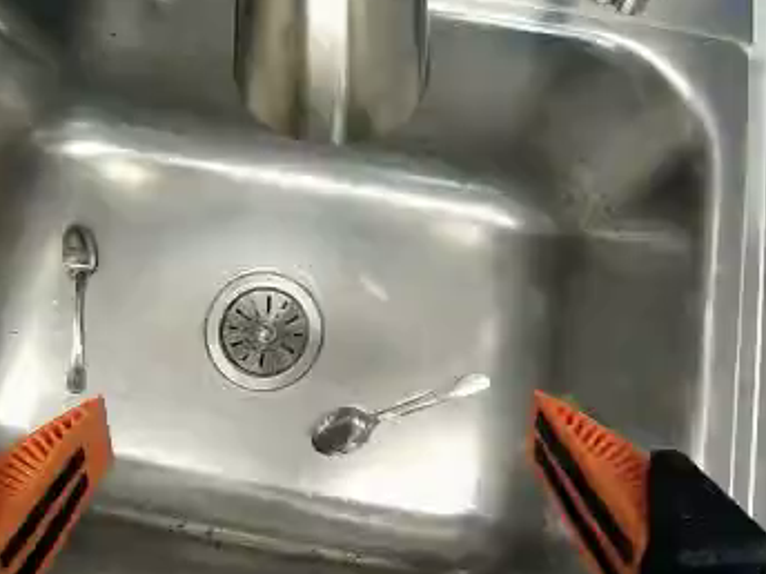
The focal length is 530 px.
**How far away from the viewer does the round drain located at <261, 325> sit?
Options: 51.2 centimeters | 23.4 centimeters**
51.2 centimeters

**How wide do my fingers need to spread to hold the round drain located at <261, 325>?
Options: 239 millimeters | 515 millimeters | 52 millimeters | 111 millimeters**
111 millimeters

